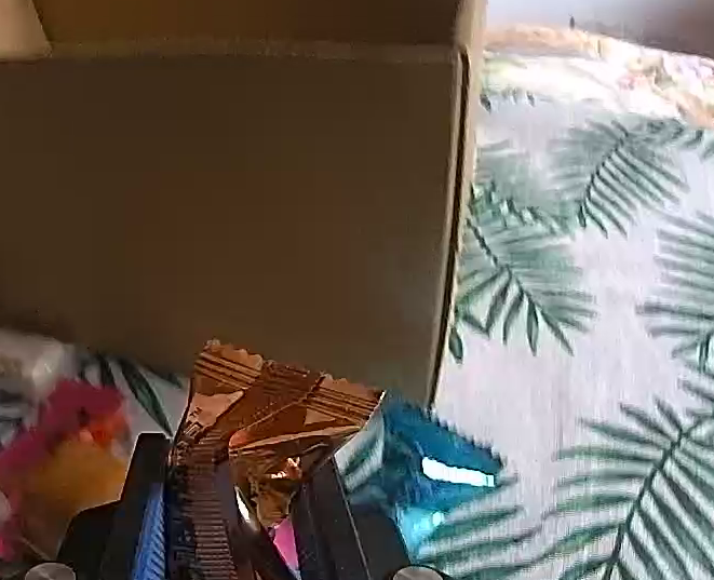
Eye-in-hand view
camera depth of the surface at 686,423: 21.7 cm
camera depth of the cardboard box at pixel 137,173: 17.3 cm
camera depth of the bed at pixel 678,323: 25.6 cm
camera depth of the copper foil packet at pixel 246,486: 10.2 cm
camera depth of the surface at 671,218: 31.2 cm
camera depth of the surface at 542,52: 117.3 cm
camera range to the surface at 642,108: 101.7 cm
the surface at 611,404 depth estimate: 22.5 cm
